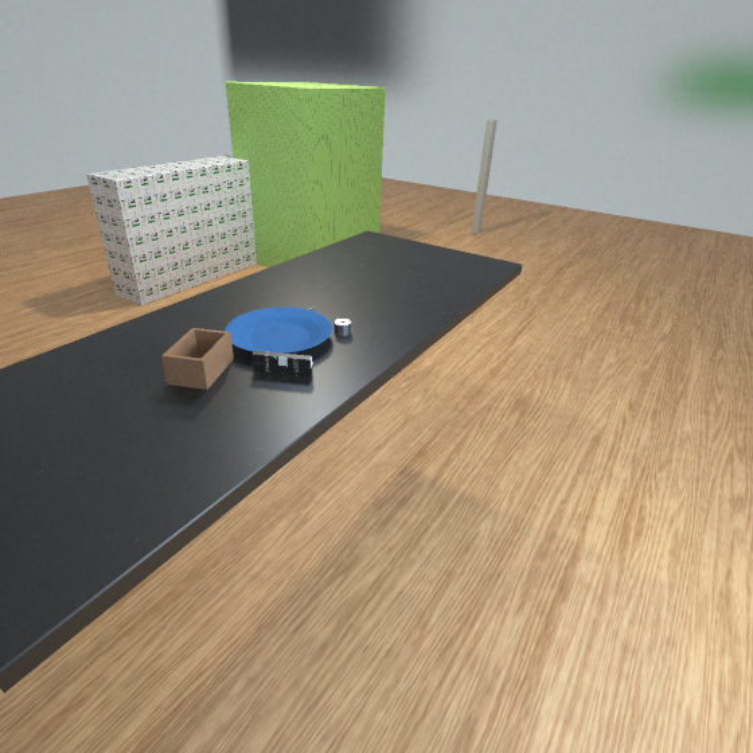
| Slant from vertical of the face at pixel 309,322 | 66 degrees |
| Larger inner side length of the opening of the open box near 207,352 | 9.4 centimeters |
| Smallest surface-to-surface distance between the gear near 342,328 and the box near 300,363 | 15.2 centimeters |
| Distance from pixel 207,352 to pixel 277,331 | 21.1 centimeters |
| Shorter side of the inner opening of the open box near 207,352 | 5.8 centimeters |
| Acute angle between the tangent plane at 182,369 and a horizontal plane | 90 degrees |
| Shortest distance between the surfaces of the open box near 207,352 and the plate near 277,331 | 1.0 centimeters |
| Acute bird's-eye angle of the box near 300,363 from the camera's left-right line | 7 degrees |
